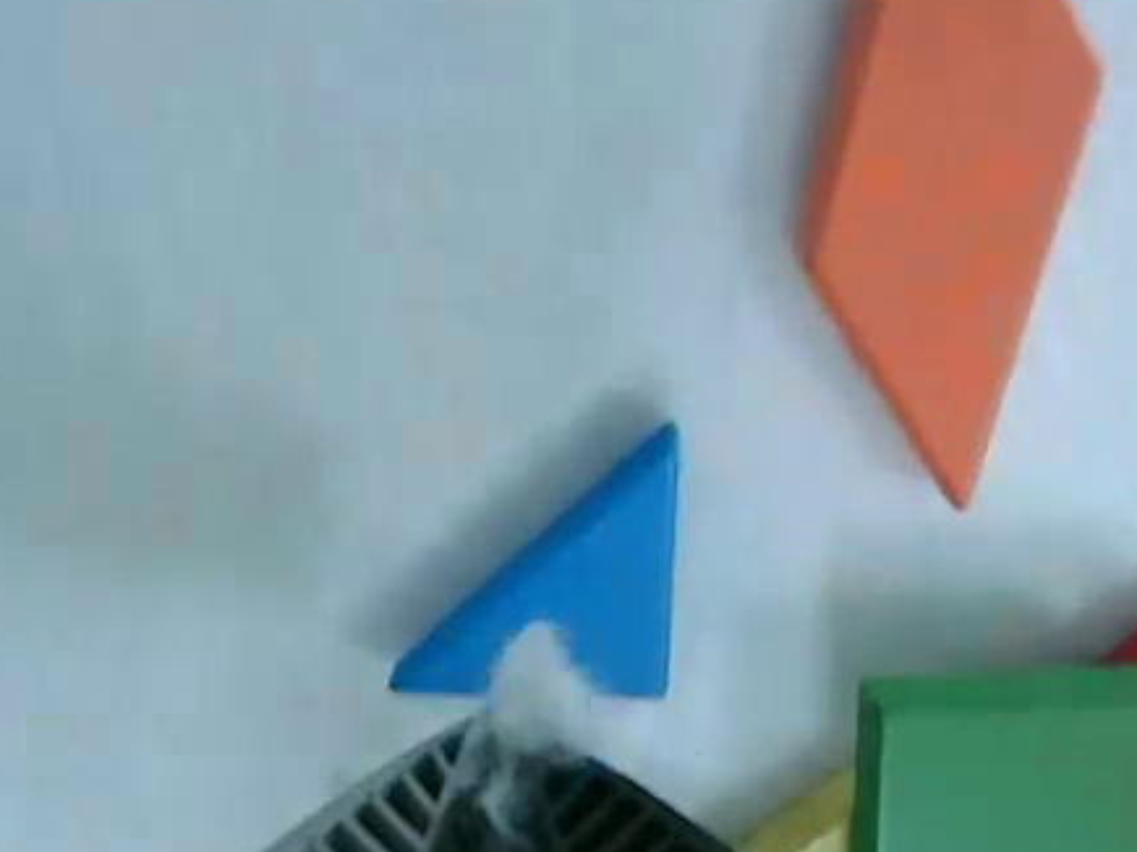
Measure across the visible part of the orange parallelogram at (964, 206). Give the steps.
Physical span ≈ 2.7 cm
Edges: (812, 169), (1054, 228)
Apparent span = √((1054 − 812)² + (228 − 169)²) = 249 px
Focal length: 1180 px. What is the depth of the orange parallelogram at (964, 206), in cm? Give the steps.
Depth = focal length × physical span ÷ apparent span = 1180 × 2.7 ÷ 249 = 12.8 cm
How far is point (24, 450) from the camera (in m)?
0.139
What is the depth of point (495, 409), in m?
0.136
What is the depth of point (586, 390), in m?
0.136
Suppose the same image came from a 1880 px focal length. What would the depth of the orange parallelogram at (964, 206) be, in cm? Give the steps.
Depth = focal length × physical span ÷ apparent span = 1880 × 2.7 ÷ 249 = 20.4 cm
